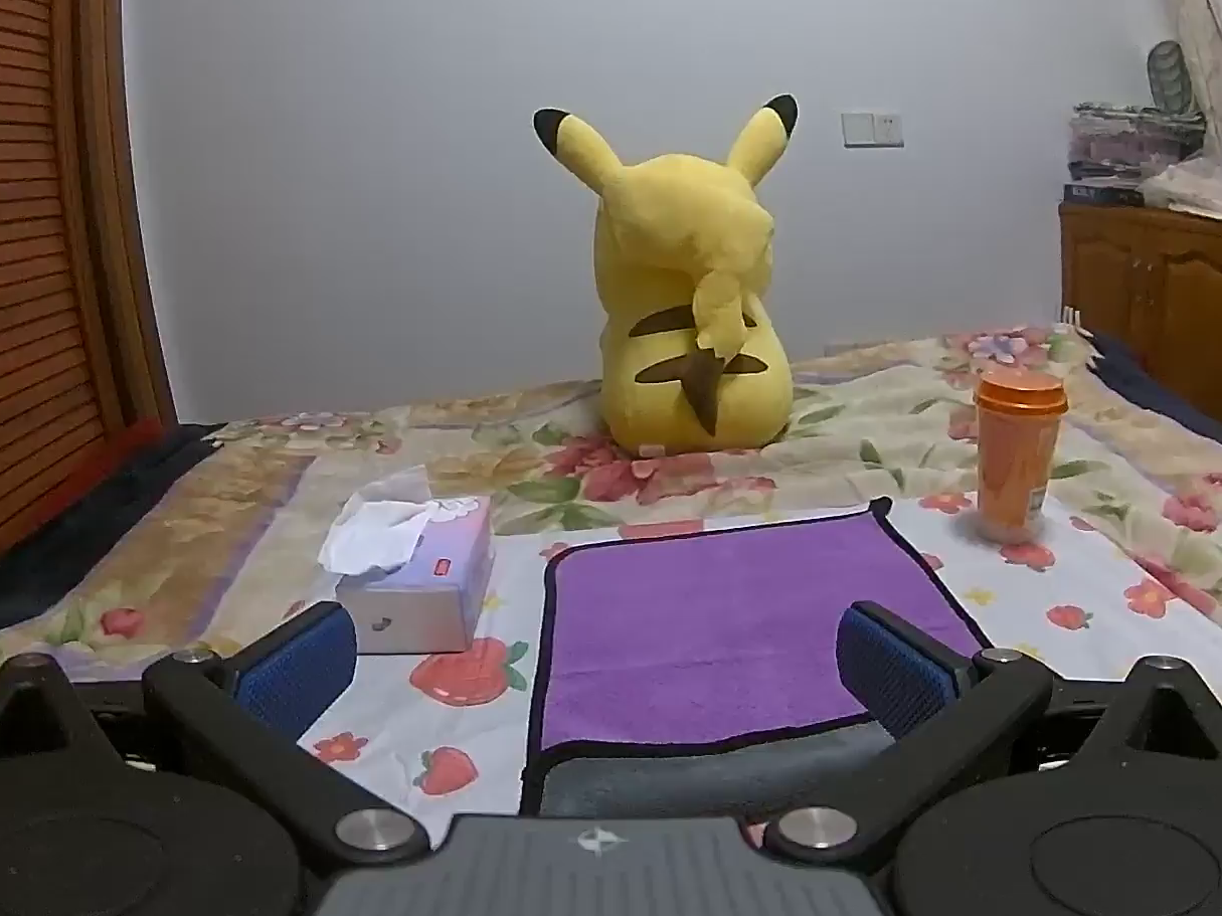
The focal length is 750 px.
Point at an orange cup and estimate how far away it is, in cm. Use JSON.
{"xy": [1022, 408], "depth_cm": 53.2}
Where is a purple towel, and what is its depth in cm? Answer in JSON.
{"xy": [697, 640], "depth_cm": 49.5}
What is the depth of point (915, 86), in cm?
173.1
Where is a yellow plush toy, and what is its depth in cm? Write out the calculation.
Pixel: (692, 359)
Edges: (667, 155), (685, 451)
Size in pixels = √((685 - 667)² + (451 - 155)²) = 297 px
Physical size ≈ 36.0 cm
Depth = focal length × physical size / size in pixels = 750 × 36.0 / 297 = 90.9 cm
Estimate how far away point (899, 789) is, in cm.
6.4
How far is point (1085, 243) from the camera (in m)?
1.73
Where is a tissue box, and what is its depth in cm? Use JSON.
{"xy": [423, 608], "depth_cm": 50.0}
